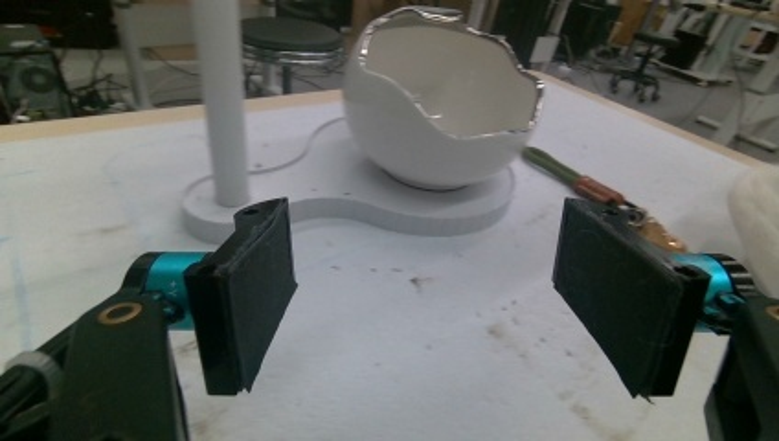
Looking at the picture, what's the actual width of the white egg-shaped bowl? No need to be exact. around 12 cm
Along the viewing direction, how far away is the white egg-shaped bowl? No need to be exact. around 33 cm
